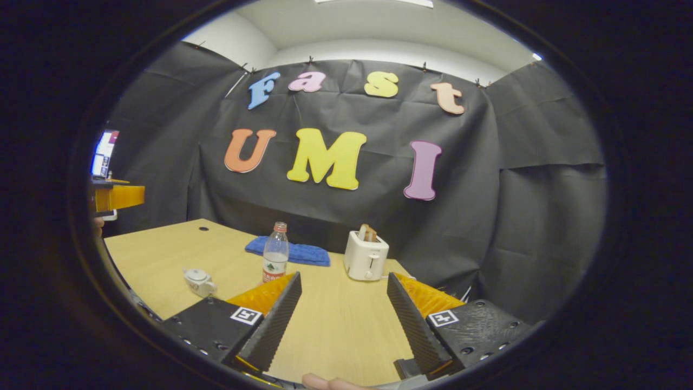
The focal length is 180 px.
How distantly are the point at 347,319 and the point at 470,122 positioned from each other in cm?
108.2

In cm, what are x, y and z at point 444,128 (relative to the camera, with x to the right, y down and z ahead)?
(49.0, -40.7, 70.7)

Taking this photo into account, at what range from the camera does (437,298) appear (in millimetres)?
90

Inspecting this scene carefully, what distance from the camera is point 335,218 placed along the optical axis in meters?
0.806

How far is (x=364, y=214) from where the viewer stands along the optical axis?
31.07 inches

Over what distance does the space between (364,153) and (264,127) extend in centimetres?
65.8

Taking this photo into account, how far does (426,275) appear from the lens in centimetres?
71.0

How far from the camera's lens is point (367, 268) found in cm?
56.2

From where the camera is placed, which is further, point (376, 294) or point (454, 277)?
point (454, 277)

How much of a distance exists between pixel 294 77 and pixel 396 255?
4.790 ft

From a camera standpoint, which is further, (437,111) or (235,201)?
(235,201)

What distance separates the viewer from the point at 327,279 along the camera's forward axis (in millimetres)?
544

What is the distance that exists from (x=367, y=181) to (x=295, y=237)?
48.2 centimetres

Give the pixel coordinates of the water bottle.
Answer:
[275,253]

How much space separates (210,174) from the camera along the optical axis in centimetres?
86.4

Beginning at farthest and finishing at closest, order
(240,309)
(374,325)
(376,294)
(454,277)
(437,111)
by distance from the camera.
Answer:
(437,111)
(454,277)
(376,294)
(374,325)
(240,309)

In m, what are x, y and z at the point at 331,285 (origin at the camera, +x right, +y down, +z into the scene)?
(-0.054, 0.326, 0.508)

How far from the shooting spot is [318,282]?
51.1 centimetres
